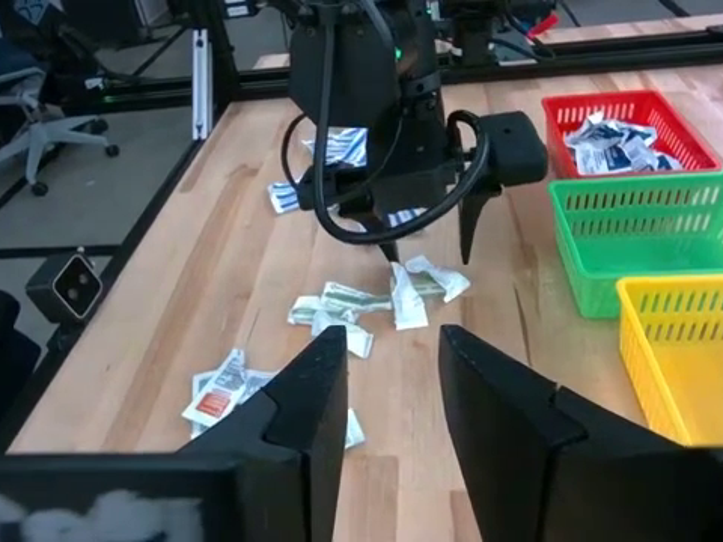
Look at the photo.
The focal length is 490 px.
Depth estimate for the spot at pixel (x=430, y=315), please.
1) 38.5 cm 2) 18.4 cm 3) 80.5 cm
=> 1) 38.5 cm
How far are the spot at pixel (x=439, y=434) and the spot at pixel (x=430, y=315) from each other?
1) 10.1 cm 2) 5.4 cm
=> 1) 10.1 cm
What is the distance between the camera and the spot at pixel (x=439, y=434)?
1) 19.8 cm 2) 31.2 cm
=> 2) 31.2 cm
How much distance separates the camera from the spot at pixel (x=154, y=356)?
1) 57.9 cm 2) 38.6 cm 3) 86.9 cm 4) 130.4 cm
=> 2) 38.6 cm
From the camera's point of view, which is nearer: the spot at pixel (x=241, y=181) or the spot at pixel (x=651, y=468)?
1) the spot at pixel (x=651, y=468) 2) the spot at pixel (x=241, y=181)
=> 1) the spot at pixel (x=651, y=468)
